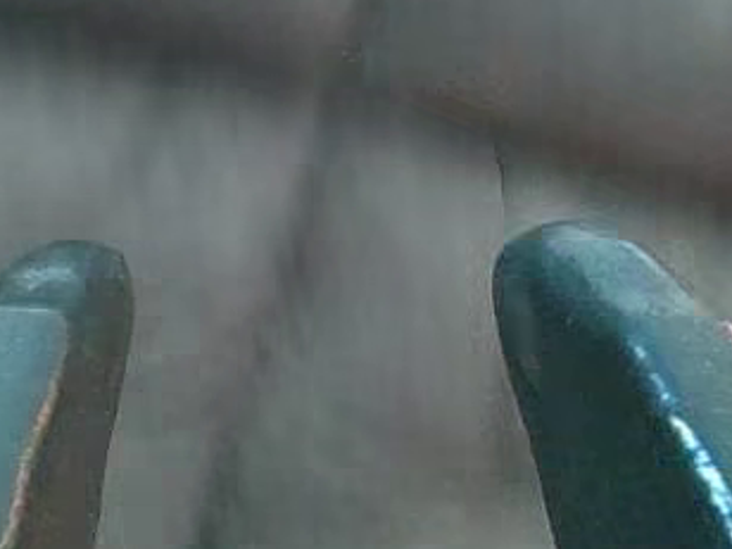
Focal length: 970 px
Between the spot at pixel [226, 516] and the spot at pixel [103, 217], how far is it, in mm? I get 185 mm.
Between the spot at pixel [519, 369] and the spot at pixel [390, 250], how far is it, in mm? I get 429 mm.
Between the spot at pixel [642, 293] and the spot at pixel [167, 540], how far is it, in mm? I get 501 mm.
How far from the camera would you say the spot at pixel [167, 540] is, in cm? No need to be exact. About 54 cm.
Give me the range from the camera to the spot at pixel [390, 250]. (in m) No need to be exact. The depth is 0.53 m.
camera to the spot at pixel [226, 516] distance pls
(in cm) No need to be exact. Maybe 55 cm.
